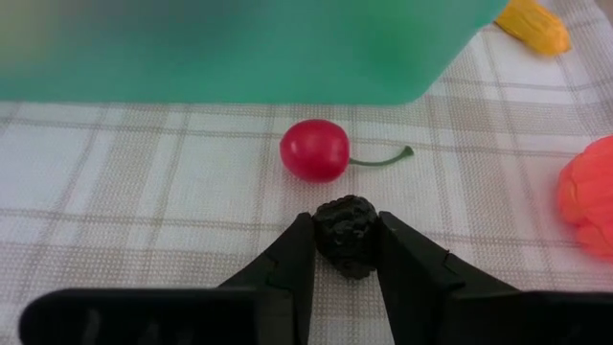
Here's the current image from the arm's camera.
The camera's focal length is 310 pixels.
### camera to the small dark bumpy berry at (346,233) distance pls
(Unit: cm) No need to be exact. Use a full sentence.
Along the camera's viewing axis, the small dark bumpy berry at (346,233) is 10 centimetres out.

### How far away does the point at (462,82) sit from the point where this was shot (cm)? No need to be exact. Use a full sentence.
In this image, the depth of the point at (462,82) is roughly 15 centimetres.

### Would you say the point at (515,84) or the point at (106,57) is farther from the camera? Use a full sentence.
Between the point at (515,84) and the point at (106,57), the more distant from the lens is the point at (515,84).

